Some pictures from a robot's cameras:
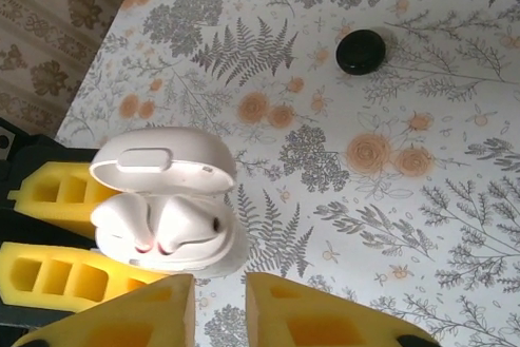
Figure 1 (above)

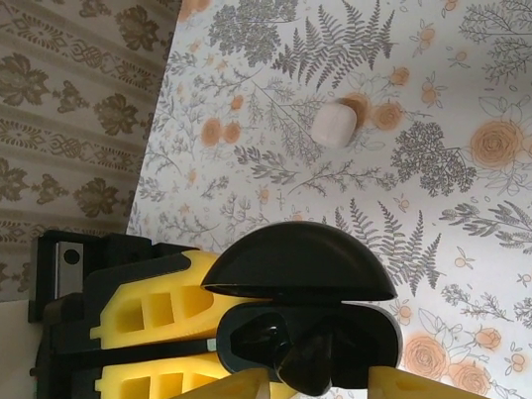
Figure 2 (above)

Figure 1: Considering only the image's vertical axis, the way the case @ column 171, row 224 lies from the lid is down.
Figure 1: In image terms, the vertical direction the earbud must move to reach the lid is up.
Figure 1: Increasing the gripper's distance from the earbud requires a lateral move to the right.
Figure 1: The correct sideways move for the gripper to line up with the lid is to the left.
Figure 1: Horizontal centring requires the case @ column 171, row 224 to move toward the right.
